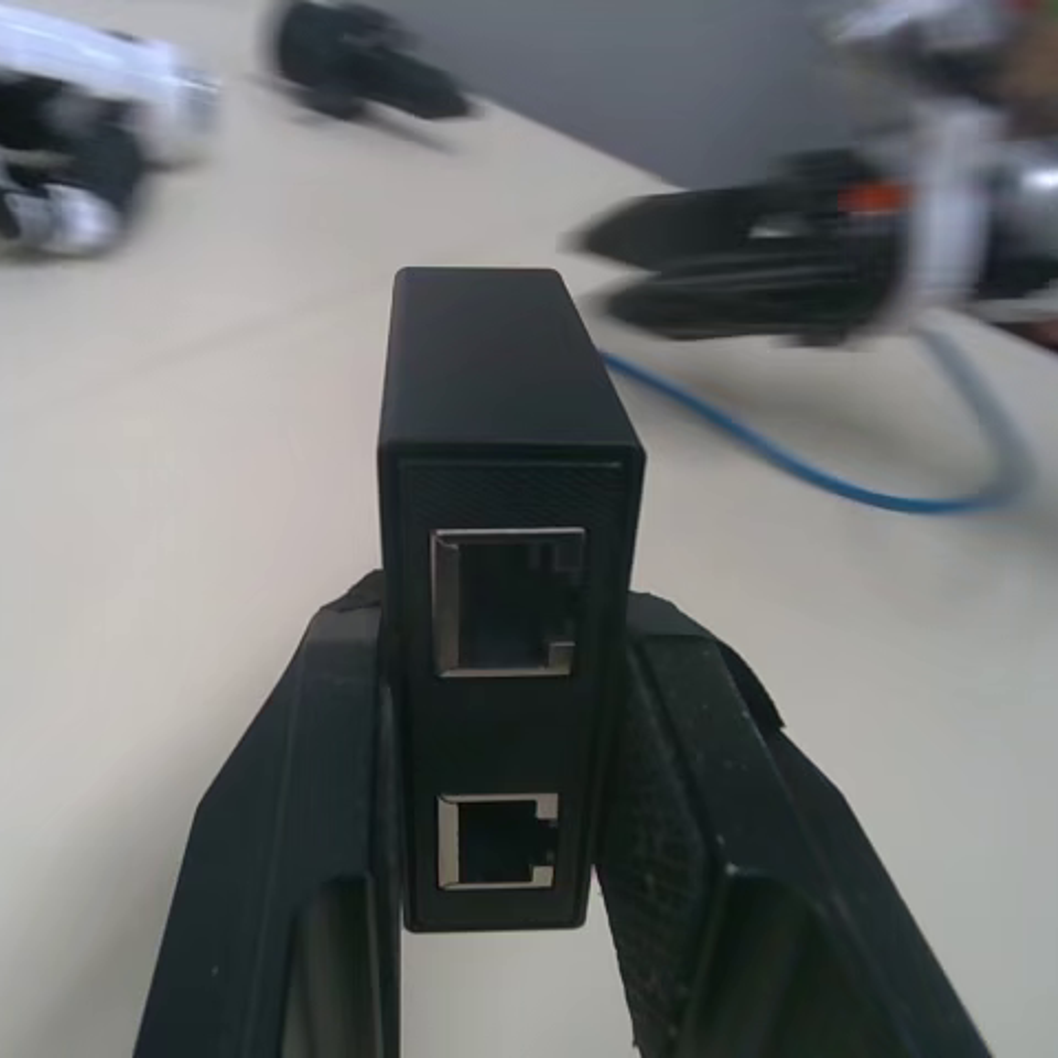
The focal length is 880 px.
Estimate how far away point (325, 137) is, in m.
0.524
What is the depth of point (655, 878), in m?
0.067
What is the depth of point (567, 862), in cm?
8.3
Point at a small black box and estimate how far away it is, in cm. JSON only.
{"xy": [505, 554], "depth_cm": 7.1}
